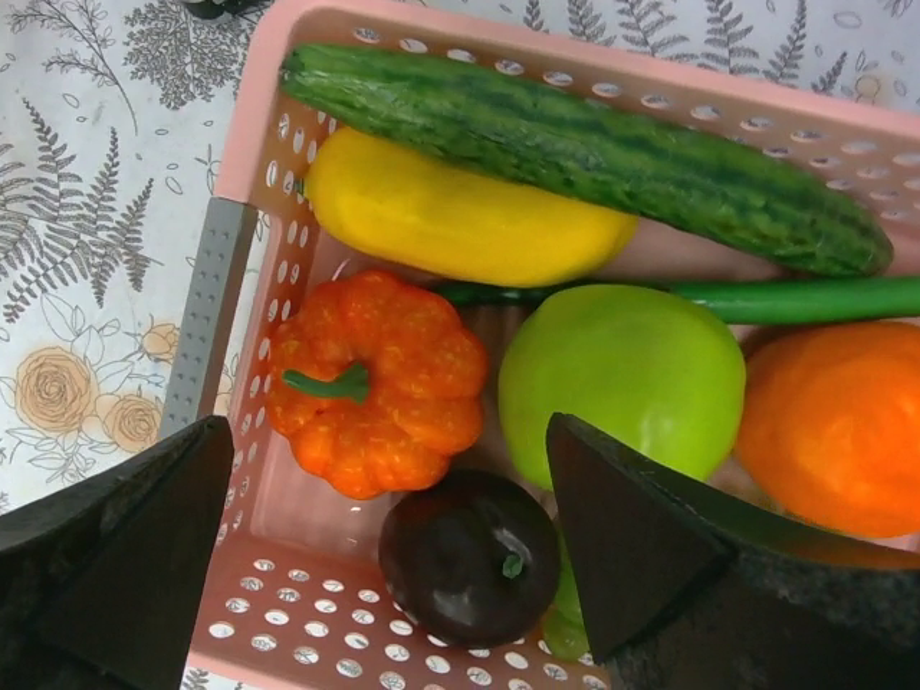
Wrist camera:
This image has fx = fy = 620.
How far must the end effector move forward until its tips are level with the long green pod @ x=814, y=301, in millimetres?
Approximately 71 mm.
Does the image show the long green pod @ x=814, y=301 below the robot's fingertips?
No.
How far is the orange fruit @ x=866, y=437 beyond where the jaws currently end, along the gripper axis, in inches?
Approximately 0.9 in.
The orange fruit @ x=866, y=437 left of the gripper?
No.
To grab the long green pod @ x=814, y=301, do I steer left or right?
Right.
